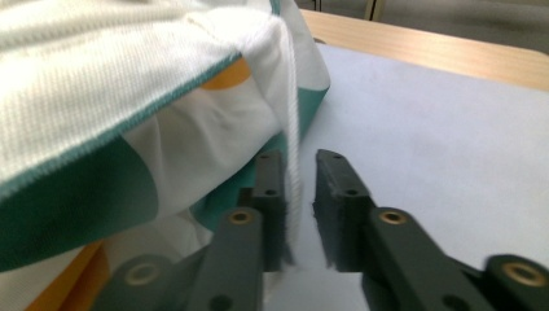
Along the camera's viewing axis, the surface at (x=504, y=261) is 0.06 meters out.
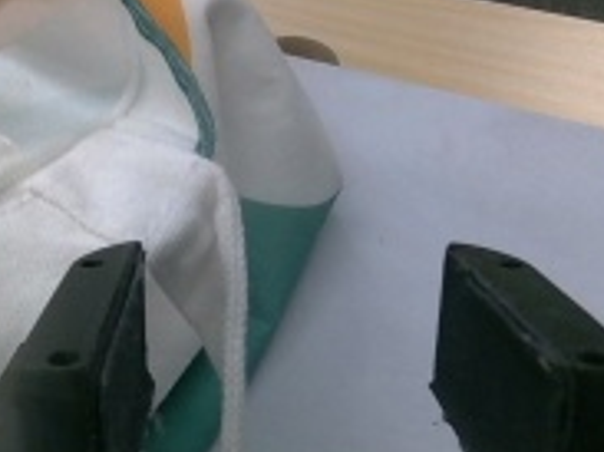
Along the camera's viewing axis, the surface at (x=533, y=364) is 0.08 meters out.
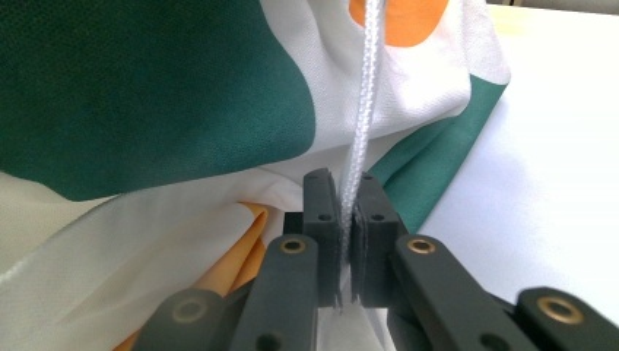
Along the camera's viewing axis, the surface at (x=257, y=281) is 0.06 meters out.
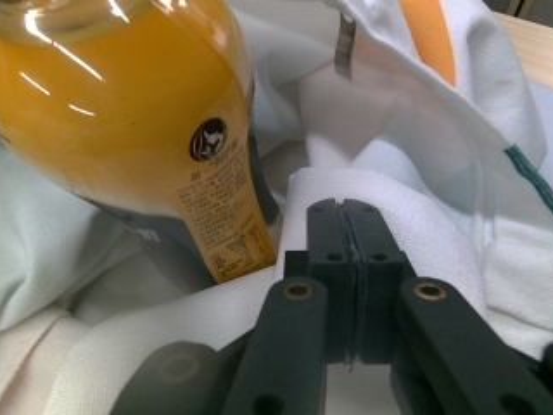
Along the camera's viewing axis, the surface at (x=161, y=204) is 0.10 meters out.
